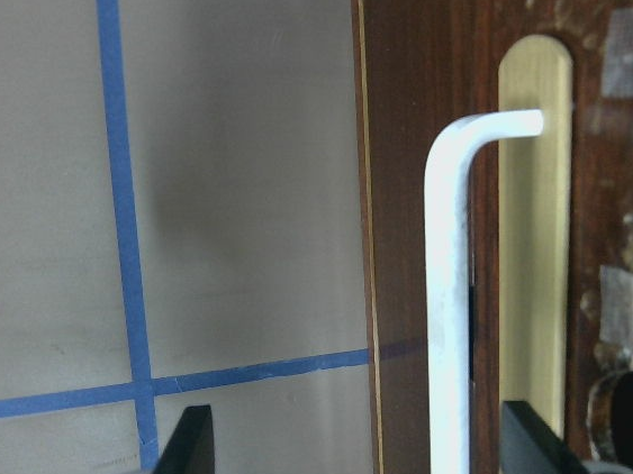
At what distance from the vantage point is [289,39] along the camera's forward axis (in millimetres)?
279

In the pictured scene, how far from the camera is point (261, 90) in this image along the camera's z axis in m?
0.279

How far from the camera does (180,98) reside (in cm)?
26.8

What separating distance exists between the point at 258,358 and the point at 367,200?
0.365 ft

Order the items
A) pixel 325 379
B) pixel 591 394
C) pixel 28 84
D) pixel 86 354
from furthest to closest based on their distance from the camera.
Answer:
pixel 325 379, pixel 86 354, pixel 28 84, pixel 591 394

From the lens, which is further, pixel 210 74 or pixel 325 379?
pixel 325 379

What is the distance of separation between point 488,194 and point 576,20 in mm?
61

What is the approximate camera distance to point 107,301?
0.275 metres

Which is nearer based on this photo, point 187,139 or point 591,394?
point 591,394

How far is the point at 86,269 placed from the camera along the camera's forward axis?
0.269 m

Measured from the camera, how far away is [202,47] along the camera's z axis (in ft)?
0.877

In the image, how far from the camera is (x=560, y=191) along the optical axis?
14.7cm

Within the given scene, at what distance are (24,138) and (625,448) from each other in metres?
0.273

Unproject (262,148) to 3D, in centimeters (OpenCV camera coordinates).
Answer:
(-3.0, -4.8, 28.5)

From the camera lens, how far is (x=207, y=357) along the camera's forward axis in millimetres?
295

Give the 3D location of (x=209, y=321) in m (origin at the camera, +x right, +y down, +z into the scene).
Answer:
(-0.060, 0.048, 0.292)

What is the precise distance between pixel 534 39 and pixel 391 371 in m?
0.196
